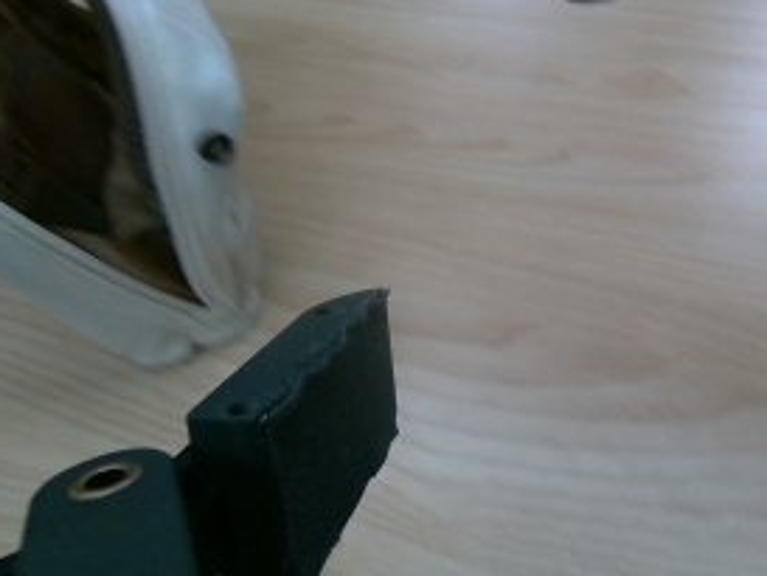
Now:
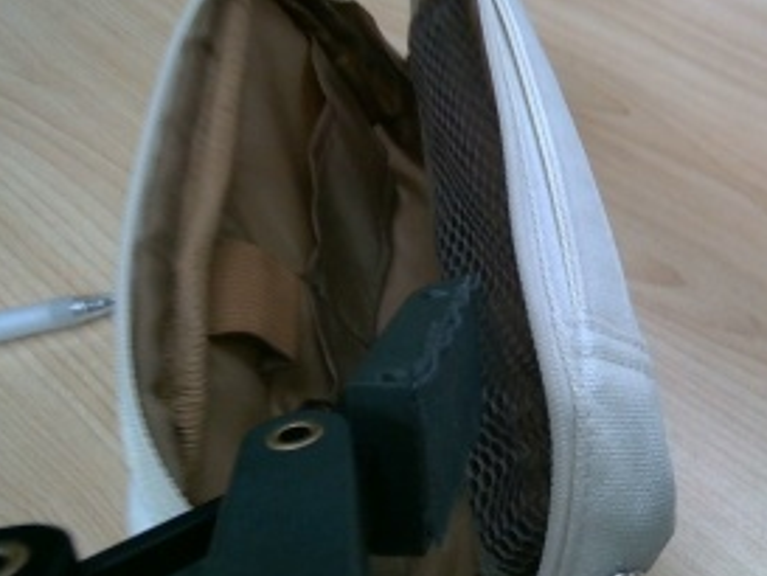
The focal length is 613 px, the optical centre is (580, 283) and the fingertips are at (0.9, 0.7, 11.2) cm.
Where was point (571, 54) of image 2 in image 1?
[254, 18]
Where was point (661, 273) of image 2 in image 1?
[336, 120]
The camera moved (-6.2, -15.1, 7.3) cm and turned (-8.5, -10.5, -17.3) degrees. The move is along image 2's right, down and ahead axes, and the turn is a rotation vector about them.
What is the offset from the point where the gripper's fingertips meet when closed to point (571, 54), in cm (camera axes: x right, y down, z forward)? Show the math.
Match in image 1: (254, 18)
Lens distortion: small
Without the rotation = (254, 18) rotated by (8.5, 10.5, 17.3) degrees = (470, -148)
Disparity in y = -148 - 54 = -202 px
Pixels from centre = -148 - 283 = -431 px
Depth = (focal length * move down - pixels from centre * move ahead) / disparity = (613 * (-15.1) - (-431) * 7.3) / (-202) = (-9256.3 - (-3146.3)) / (-202) = -6110 / (-202) = 30.2 cm
Right of the camera = (x - centre x) * depth / focal length = (571 - 580) * 30.2 / 613 = -0.4 cm
Down from the camera = (y - centre y) * depth / focal length = (54 - 283) * 30.2 / 613 = -11.3 cm
From the fingertips = (right, down, depth) - fingertips = (-0.4, -11.3, 30.2) - (0.9, 0.7, 11.2) = (-1.3, -12.0, 19.0) cm
Between the fingers? no
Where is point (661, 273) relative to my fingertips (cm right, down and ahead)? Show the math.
Match in image 1: (336, 120)
Lens distortion: small
Without the rotation = (336, 120) rotated by (8.5, 10.5, 17.3) degrees = (519, -21)
Disparity in y = -21 - 273 = -294 px
Pixels from centre = -21 - 283 = -304 px
Depth = (focal length * move down - pixels from centre * move ahead) / disparity = (613 * (-15.1) - (-304) * 7.3) / (-294) = (-9256.3 - (-2219.2)) / (-294) = -7037.1 / (-294) = 23.9 cm
Right of the camera = (x - centre x) * depth / focal length = (661 - 580) * 23.9 / 613 = 3.2 cm
Down from the camera = (y - centre y) * depth / focal length = (273 - 283) * 23.9 / 613 = -0.4 cm
From the fingertips = (right, down, depth) - fingertips = (3.2, -0.4, 23.9) - (0.9, 0.7, 11.2) = (2.3, -1.1, 12.7) cm
Between the fingers? no
